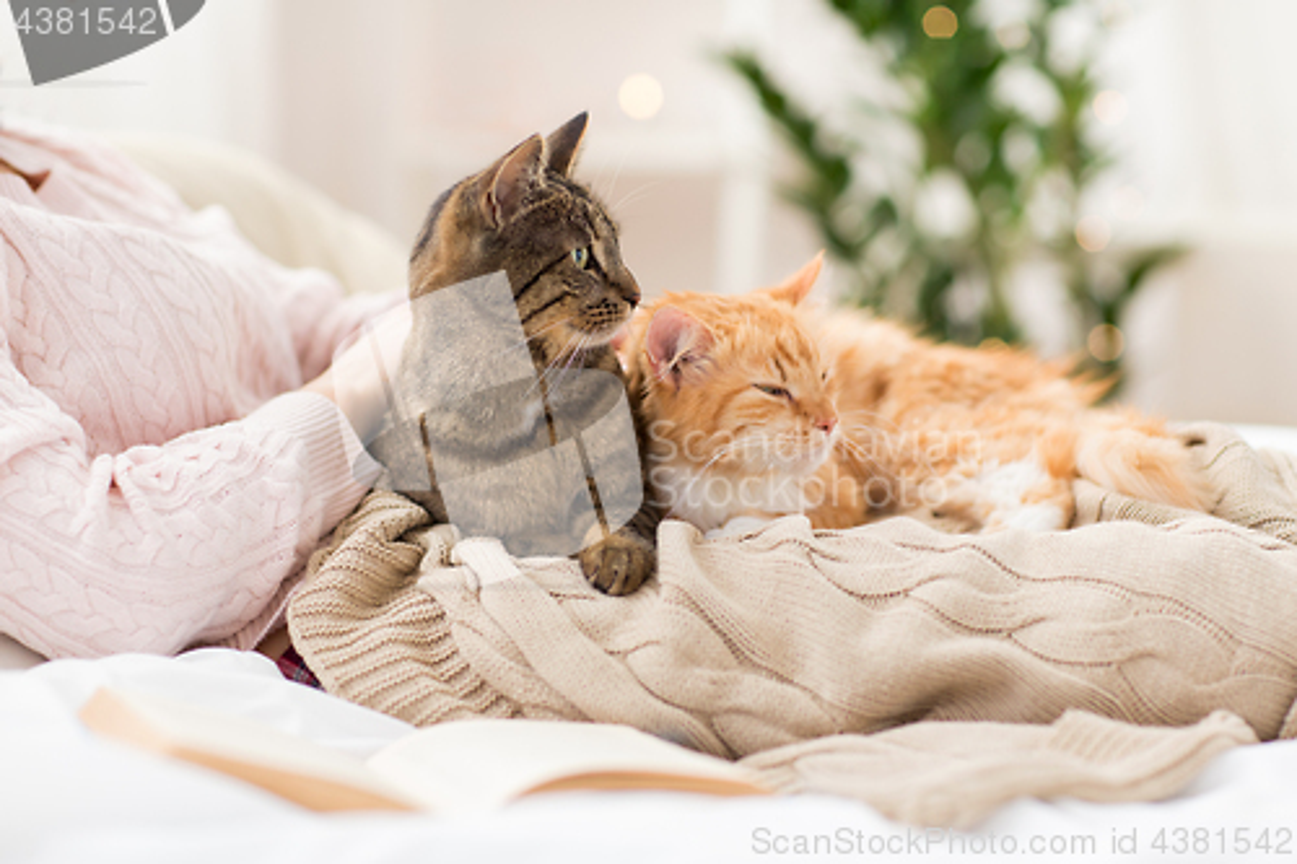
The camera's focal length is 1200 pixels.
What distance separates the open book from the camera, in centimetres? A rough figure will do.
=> around 47cm
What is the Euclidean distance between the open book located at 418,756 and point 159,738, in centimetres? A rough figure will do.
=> around 10cm
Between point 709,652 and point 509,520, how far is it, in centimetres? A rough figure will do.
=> around 13cm
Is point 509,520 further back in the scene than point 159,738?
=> yes
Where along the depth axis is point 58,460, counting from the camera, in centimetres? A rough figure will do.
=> around 57cm
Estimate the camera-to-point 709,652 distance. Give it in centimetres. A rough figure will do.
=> around 55cm
